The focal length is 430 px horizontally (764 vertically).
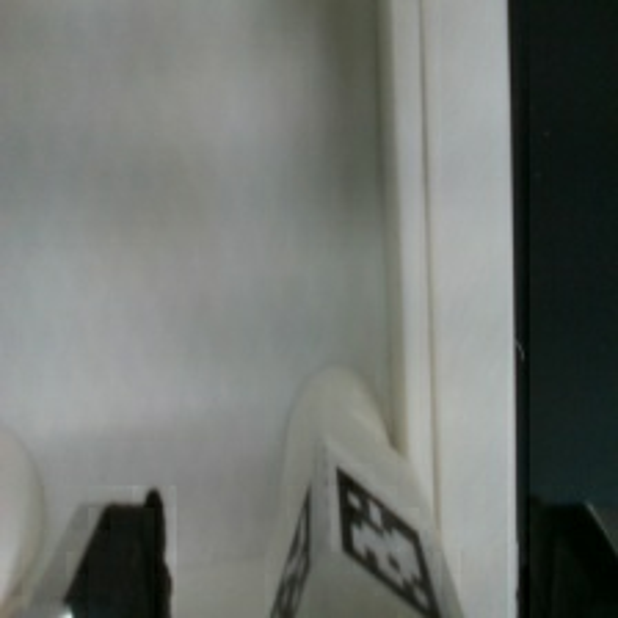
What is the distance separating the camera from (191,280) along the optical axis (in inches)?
5.45

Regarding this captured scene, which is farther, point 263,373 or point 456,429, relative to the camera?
point 263,373

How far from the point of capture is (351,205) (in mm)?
135

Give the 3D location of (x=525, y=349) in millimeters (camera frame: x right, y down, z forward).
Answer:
(68, 8, 141)

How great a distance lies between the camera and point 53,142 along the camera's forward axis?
133 mm

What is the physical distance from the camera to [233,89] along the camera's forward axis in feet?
0.43

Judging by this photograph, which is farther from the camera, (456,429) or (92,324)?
(92,324)

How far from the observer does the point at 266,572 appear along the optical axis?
0.491 ft

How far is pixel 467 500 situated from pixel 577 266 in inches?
2.33

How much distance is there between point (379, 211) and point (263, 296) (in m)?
0.04

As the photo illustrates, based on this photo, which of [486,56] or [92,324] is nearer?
[486,56]

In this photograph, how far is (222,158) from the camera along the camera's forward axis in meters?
0.13

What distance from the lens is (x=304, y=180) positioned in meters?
0.14

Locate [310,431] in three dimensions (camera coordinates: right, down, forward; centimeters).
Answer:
(-0.1, 2.3, 13.8)

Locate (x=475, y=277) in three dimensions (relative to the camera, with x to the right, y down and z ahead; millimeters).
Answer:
(41, -4, 110)

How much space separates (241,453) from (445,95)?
0.291 feet

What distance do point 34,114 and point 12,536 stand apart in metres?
0.08

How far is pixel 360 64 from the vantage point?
130 millimetres

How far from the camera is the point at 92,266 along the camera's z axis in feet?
0.45

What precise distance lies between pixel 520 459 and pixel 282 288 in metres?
0.09

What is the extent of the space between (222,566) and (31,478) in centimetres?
6.5
